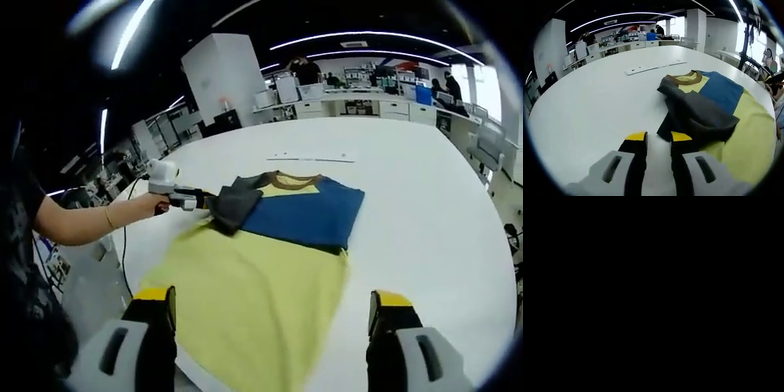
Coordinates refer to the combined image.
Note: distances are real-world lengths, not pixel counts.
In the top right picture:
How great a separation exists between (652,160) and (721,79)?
0.326 m

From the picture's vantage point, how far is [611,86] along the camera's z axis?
0.239 meters

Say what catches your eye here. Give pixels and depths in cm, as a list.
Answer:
- garment (714, 106): 14.6 cm
- thin white strip (653, 67): 33.1 cm
- plain white table (592, 106): 17.4 cm

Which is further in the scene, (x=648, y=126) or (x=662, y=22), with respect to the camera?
(x=662, y=22)

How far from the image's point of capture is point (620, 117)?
15.3cm

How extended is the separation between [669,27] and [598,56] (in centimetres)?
520.6

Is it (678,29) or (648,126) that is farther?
(678,29)

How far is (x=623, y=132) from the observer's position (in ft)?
0.425

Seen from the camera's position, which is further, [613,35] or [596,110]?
[613,35]

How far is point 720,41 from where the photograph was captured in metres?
2.763

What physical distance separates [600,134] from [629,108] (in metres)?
0.082

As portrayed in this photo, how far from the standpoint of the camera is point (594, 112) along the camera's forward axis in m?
0.159

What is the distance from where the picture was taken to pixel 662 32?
3.290 metres

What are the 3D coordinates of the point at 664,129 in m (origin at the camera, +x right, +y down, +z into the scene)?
(0.011, 0.051, 0.127)

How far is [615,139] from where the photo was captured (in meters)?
0.117

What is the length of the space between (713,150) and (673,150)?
0.234ft

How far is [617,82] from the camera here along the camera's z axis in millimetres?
258

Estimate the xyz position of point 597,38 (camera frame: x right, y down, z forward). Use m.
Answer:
(-4.046, -3.953, 3.758)
